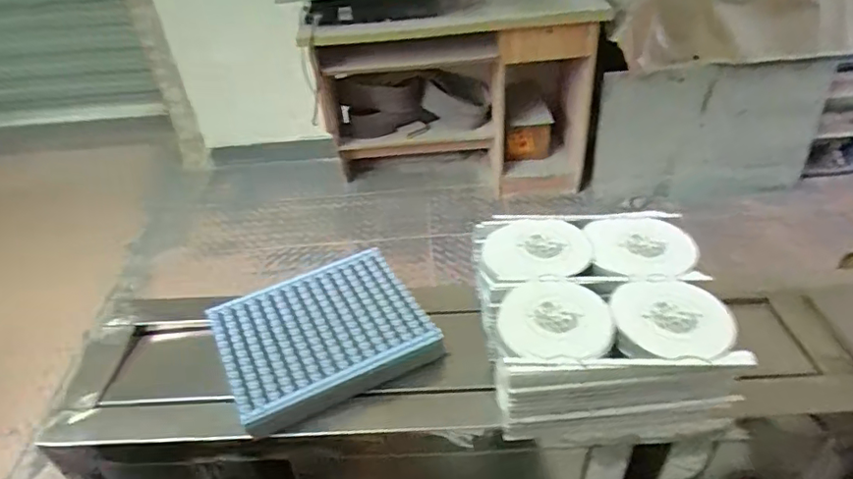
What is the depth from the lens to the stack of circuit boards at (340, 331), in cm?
44.3
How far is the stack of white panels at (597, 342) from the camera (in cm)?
39.2
